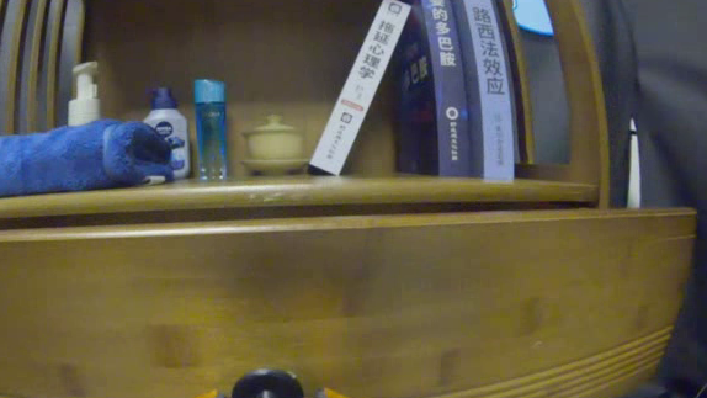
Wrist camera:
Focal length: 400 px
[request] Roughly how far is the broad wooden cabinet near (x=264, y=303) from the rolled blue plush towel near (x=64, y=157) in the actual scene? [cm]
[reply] 22.1
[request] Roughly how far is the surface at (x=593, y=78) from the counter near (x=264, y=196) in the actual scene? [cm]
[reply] 27.9
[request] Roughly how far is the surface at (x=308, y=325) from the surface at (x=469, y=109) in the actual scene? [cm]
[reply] 32.3
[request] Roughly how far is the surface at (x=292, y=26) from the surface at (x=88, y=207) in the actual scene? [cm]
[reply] 47.3
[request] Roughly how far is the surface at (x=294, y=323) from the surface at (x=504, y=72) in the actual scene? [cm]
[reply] 34.6
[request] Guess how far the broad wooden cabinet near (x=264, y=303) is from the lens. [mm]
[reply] 140
